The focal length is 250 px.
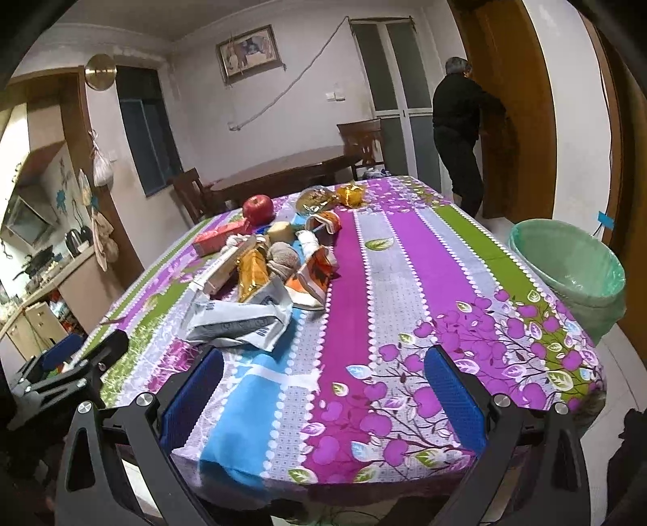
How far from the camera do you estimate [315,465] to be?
5.28 inches

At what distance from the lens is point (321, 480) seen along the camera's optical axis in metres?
0.124

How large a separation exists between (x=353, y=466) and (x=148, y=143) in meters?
2.522

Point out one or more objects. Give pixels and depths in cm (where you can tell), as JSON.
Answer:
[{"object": "red apple", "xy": [258, 208], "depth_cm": 56.6}, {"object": "crumpled white-and-blue plastic wrapper", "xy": [243, 320], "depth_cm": 23.9}, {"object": "green liner", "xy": [570, 263]}, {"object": "gold foil pack", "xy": [253, 273], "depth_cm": 31.3}, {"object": "orange wrapper", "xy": [316, 279], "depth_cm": 28.6}, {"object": "red box", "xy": [220, 239], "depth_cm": 50.3}]

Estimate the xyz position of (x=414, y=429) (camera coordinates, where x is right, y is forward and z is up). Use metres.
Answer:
(0.064, 0.141, -0.107)

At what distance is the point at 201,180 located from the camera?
2.354 metres

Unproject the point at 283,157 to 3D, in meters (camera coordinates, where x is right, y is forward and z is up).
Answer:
(-0.366, 2.106, 1.097)

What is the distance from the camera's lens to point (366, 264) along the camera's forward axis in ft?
1.095

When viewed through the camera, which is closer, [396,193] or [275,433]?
[275,433]

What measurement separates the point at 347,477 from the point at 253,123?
8.763ft

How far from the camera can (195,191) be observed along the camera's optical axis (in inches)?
79.37

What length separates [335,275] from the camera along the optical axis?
12.90 inches

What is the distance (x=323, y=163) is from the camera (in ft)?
4.200

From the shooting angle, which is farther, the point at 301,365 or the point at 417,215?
the point at 417,215

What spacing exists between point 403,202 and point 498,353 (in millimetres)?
420

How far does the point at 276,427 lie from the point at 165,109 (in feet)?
9.806

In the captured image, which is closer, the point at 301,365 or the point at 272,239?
the point at 301,365

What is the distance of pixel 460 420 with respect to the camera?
6.8cm
